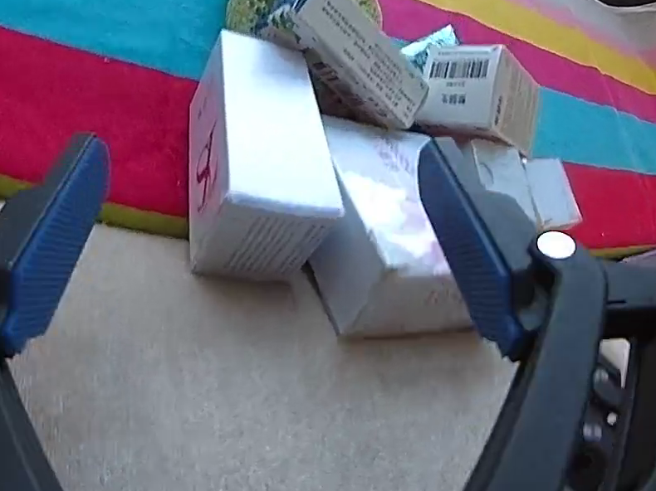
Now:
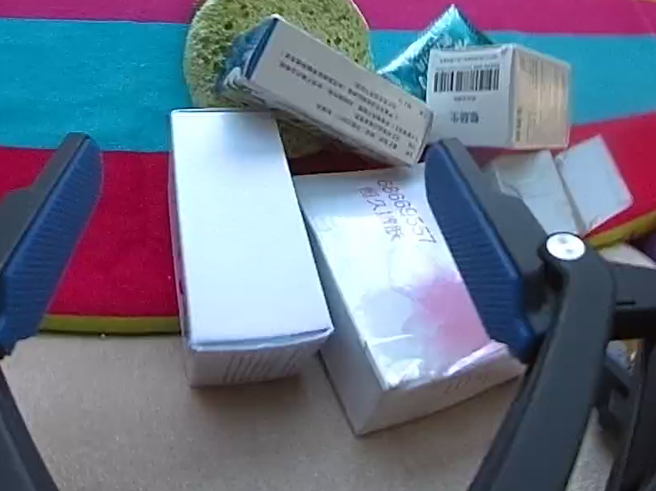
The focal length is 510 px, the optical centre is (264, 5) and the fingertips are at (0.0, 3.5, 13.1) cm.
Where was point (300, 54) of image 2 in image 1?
[338, 5]
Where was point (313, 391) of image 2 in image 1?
[301, 296]
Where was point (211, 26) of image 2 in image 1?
out of view
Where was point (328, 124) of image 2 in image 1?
[349, 70]
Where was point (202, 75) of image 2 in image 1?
[245, 14]
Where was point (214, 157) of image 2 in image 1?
[256, 69]
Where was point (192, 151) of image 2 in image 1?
[238, 59]
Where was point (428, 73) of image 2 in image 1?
[426, 64]
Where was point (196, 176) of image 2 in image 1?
[241, 77]
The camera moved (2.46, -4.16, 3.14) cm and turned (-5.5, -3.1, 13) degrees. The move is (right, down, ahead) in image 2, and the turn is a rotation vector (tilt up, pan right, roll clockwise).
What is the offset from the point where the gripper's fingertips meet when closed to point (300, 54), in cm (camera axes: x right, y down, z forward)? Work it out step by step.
In image 1: (338, 5)
Lens distortion: small
Corrected for the turn = (338, 5) rotated by (5.5, 3.1, -13) degrees = (359, -64)
Parallax in y = -64 − 54 = -118 px
Pixels from centre = -64 − 5 = -69 px
Depth = (focal length × move down − pixels from centre × move ahead) / parallax = (510 × (-4.16) − (-69) × 3.14) / (-118) = (-2121.6 − (-216.66)) / (-118) = -1904.94 / (-118) = 16.1 cm
Right of the camera = (x − centre x) × depth / focal length = (300 − 264) × 16.1 / 510 = 1.1 cm
Down from the camera = (y − centre y) × depth / focal length = (54 − 5) × 16.1 / 510 = 1.5 cm
Offset = (right, down, depth) − fingertips = (1.1, 1.5, 16.1) − (0.0, 3.5, 13.1) = (1.1, -2.0, 3.0) cm
Would closing now pinch that exact spot? no
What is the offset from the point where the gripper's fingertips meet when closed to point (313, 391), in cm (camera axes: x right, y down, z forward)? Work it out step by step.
In image 1: (301, 296)
Lens distortion: too large to triangulate
Estimated depth ≈ 11.7 cm
Right of the camera ≈ 1.4 cm
Down from the camera ≈ 11.3 cm
Offset = (right, down, depth) − fingertips = (1.4, 11.3, 11.7) − (0.0, 3.5, 13.1) = (1.4, 7.8, -1.4) cm
Would closing now pinch that exact spot? no
